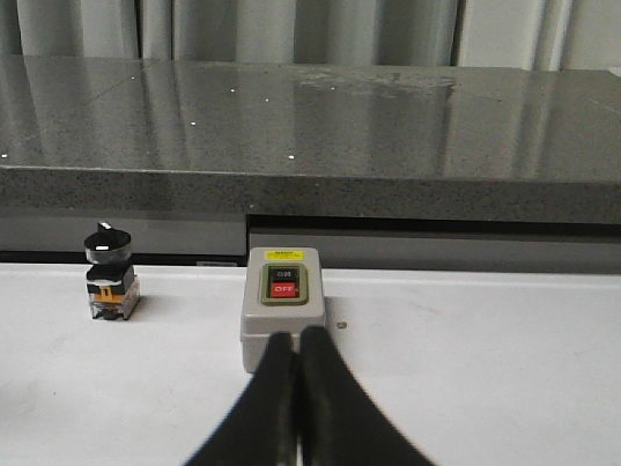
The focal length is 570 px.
The distance from the camera to the point at 196,406 is 370 mm.
Relative to the camera, the point at 58,234 sits at a depth of 526 mm.
Measured from the camera, the point at 403,21 is 1096 mm away.
